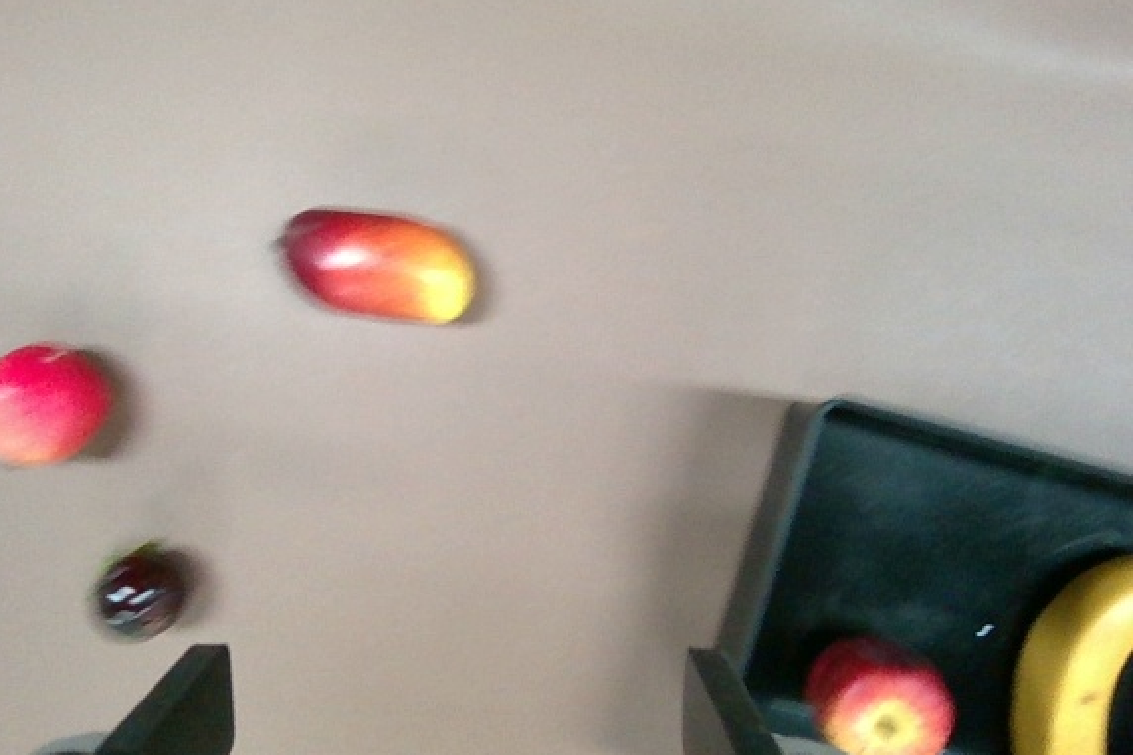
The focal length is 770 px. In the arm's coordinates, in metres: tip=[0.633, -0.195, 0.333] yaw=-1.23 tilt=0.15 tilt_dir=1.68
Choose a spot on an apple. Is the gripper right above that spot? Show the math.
Apple: at (880, 700)
Spot straight below the gripper: (568, 464)
Gap right in the image ≈ 0.173 m
Gap up in the image ≈ -0.122 m
Image right, in the arm's axes = (cos(yaw), sin(yaw)) = (cos(-1.23), sin(-1.23)) = (0.334, -0.942)
Image up, in the arm's axes = (-sin(yaw), cos(yaw)) = (0.942, 0.334)
Move = gap right × image right + gap up × image up = 0.173 × (0.334, -0.942) + (-0.122) × (0.942, 0.334) = (-0.057, -0.204) m
New position = tip + move = (0.633, -0.195) + (-0.057, -0.204) = (0.576, -0.399) m
Distance to move = √((-0.057)² + (-0.204)²) = 0.212 m
Lined up (within 0.02 m)? 0.212 ≥ 0.02, so no
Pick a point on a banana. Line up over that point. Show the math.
Banana: at (1078, 647)
Spot straight below the gripper: (568, 464)
Gap right in the image ≈ 0.280 m
Gap up in the image ≈ -0.095 m
Image right, in the arm's axes = (cos(yaw), sin(yaw)) = (cos(-1.23), sin(-1.23)) = (0.334, -0.942)
Image up, in the arm's axes = (-sin(yaw), cos(yaw)) = (0.942, 0.334)
Move = gap right × image right + gap up × image up = 0.280 × (0.334, -0.942) + (-0.095) × (0.942, 0.334) = (0.004, -0.295) m
New position = tip + move = (0.633, -0.195) + (0.004, -0.295) = (0.637, -0.490) m
Distance to move = √(0.004² + (-0.295)²) = 0.295 m
Lined up before moving (within 0.02 m)? 0.295 ≥ 0.02, so no
